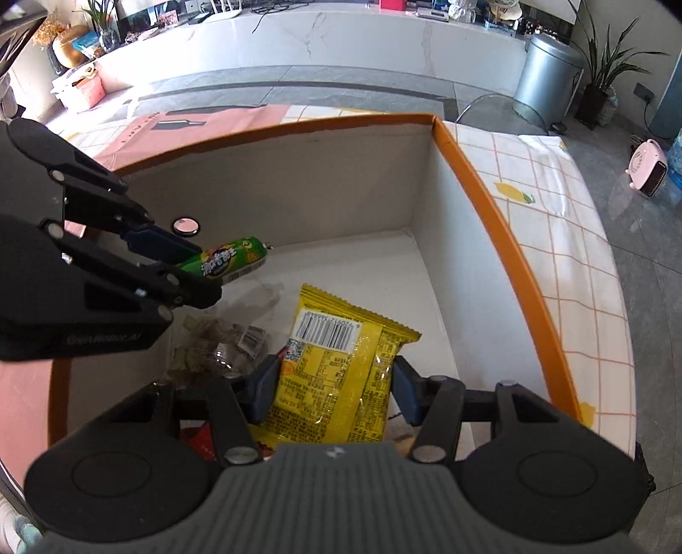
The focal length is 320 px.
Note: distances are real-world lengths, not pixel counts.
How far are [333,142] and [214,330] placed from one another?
14.7cm

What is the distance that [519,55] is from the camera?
3.211 ft

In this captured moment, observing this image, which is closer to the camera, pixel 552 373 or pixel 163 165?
pixel 552 373

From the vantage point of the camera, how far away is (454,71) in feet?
3.878

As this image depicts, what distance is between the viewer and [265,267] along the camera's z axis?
25.7 centimetres

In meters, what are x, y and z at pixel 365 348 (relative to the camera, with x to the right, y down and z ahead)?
(0.012, 0.026, 0.133)

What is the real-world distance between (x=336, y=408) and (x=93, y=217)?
0.499 ft

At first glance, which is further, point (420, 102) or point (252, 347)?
point (420, 102)

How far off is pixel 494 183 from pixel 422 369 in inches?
8.69

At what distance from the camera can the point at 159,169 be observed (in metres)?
0.168

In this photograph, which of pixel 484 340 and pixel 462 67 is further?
pixel 462 67

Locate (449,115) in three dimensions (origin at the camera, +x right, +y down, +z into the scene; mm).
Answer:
(446, -682, 1081)

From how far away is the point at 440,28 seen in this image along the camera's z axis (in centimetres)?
100.9

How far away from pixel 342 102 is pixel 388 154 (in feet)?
3.747

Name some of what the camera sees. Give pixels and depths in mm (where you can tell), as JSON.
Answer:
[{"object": "box", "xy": [490, 204], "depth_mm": 136}, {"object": "grey bin", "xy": [548, 81], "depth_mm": 888}, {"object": "sausage stick", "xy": [232, 261], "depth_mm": 194}, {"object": "checked cloth", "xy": [567, 238], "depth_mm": 268}, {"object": "yellow snack packet", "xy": [337, 362], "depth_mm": 131}, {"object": "crumpled clear wrapper", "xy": [221, 344]}]

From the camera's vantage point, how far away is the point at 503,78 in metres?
1.116

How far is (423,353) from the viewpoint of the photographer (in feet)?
0.720

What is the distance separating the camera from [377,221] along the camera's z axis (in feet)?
0.835
